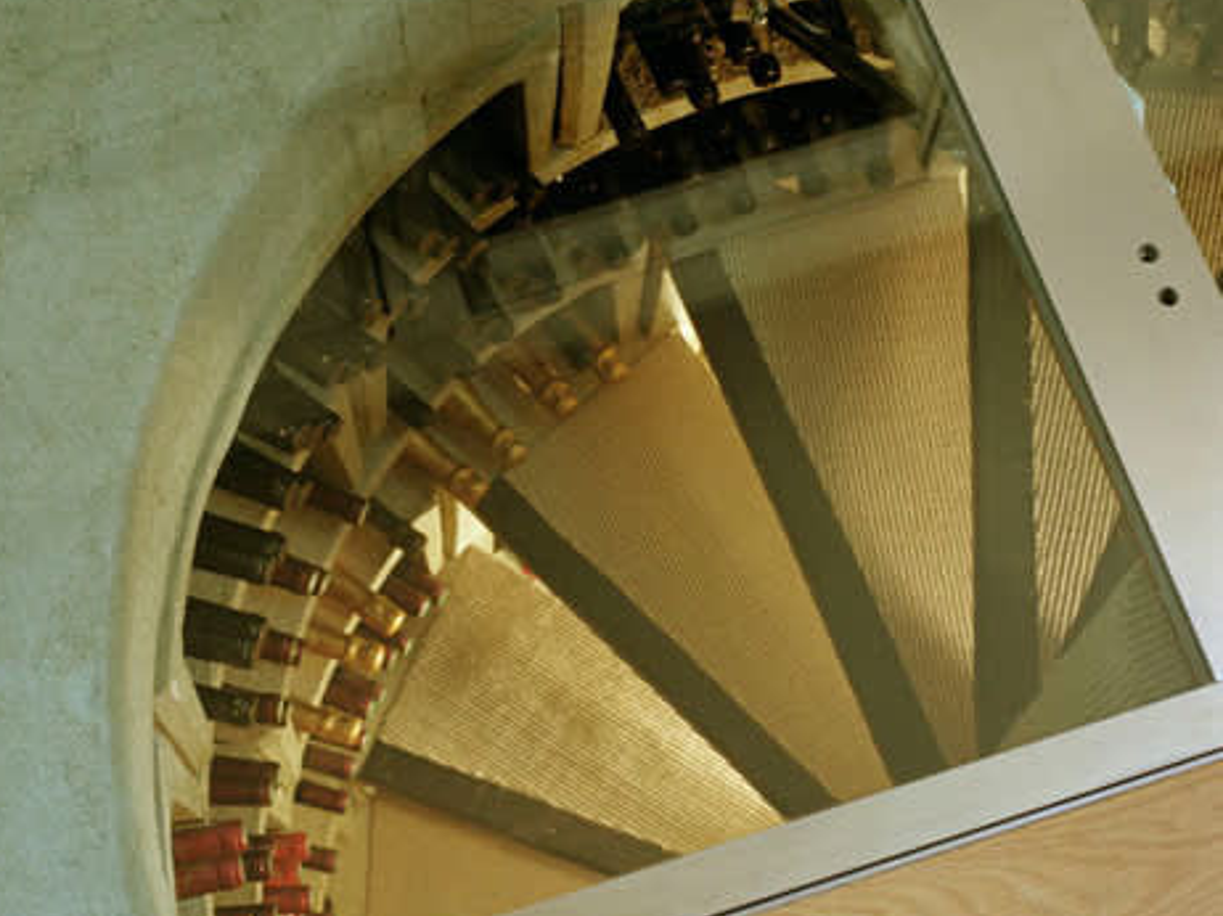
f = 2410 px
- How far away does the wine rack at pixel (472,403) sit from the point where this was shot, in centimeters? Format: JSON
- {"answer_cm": 281.1}
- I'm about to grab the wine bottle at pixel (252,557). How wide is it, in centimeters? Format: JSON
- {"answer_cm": 6.2}
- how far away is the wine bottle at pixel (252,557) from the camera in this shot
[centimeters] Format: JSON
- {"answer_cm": 275.4}
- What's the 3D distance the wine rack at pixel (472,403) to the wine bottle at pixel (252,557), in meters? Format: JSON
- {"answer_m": 0.310}
